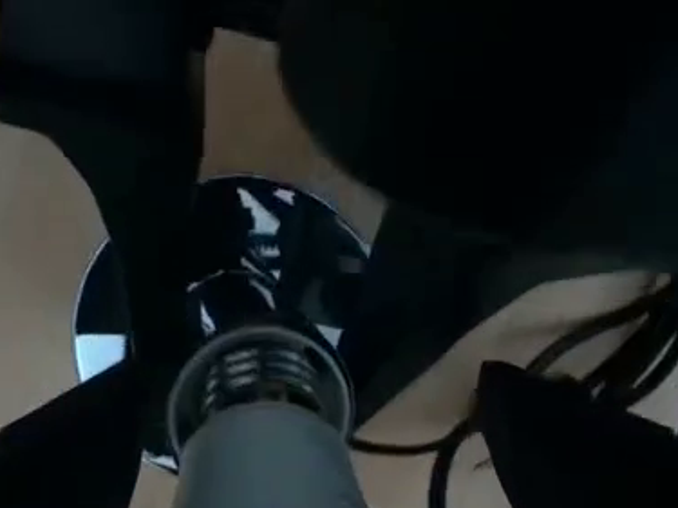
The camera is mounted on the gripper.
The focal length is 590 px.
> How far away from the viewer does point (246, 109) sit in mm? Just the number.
182
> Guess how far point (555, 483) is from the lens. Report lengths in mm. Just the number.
87
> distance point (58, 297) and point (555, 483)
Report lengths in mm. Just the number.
150
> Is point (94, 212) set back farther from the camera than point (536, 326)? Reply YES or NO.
NO
